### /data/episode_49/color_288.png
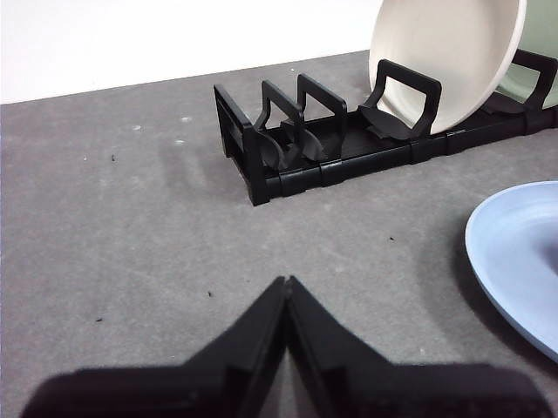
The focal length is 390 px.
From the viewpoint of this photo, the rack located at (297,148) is 14.9 inches away.
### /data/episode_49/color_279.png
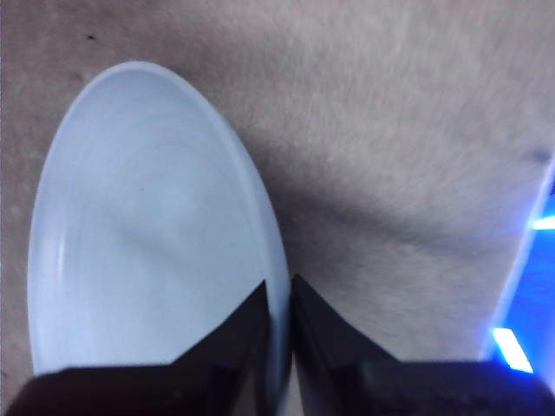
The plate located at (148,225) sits 8.0 inches from the camera.
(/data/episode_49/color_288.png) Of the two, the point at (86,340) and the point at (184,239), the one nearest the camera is the point at (86,340).
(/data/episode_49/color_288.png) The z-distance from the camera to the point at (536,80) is 18.2 inches.
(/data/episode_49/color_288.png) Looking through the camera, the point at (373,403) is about 2.0 inches away.
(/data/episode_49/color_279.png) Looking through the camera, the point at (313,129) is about 8.2 inches away.
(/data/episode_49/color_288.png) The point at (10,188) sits 16.3 inches from the camera.
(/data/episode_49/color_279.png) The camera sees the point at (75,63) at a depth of 9.9 inches.
